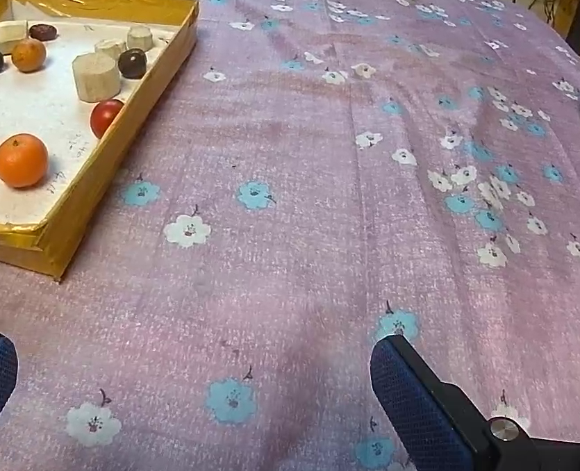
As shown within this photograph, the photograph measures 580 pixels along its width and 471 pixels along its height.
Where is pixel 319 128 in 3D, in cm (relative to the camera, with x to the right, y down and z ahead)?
(2.4, -7.9, 31.4)

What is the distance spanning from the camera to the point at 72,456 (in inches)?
5.50

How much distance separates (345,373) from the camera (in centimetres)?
19.1

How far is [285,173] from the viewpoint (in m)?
0.28

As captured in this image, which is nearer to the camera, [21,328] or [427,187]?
[21,328]

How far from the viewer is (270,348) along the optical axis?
0.19m

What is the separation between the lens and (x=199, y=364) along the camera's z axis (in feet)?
0.60

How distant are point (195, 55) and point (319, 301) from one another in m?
0.27

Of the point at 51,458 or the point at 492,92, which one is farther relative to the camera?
the point at 492,92

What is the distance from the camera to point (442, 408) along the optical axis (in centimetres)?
8.2

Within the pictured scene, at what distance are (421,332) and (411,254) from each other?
5.1cm

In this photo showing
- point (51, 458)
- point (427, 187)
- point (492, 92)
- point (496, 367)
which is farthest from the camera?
point (492, 92)

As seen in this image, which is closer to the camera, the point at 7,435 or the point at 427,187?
the point at 7,435

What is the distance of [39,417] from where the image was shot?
146 mm

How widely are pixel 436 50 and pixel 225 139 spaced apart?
0.32m

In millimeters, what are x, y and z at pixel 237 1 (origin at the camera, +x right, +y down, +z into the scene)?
(-53, -286, 466)

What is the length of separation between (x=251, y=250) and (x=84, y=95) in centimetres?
18.5

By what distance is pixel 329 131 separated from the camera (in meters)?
0.31

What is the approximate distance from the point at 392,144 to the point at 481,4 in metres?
0.58

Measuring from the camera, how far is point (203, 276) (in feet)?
0.70

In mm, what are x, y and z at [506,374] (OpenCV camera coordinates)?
(122, 74, 203)

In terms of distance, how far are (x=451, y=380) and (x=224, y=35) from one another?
37.4 centimetres

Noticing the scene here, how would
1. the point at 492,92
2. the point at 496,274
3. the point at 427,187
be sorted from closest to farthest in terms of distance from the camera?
the point at 496,274
the point at 427,187
the point at 492,92
